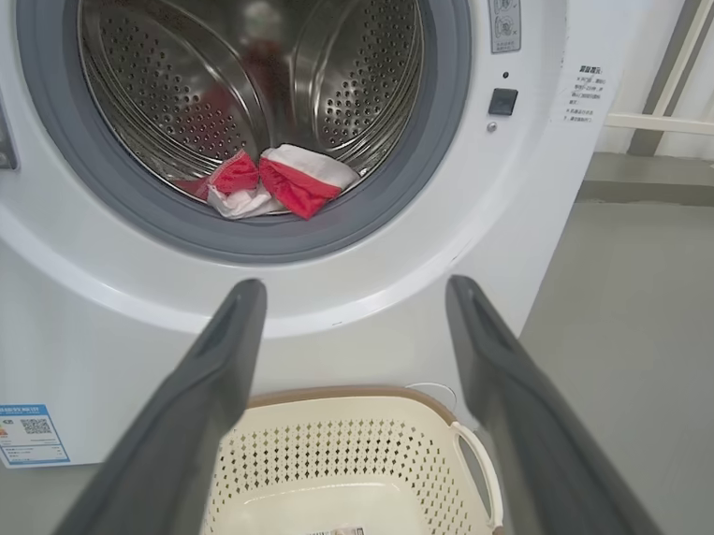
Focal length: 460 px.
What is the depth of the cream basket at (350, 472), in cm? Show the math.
Physical size ≈ 17.3 cm
Endpoints: (350, 388), (350, 528)
Size in the image = 528 − 388 = 140 px
Depth = focal length × physical size / size in the image = 460 × 17.3 / 140 = 56.8 cm
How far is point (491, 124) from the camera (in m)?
0.402
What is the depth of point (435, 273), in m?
0.464
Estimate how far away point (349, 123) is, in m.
0.743
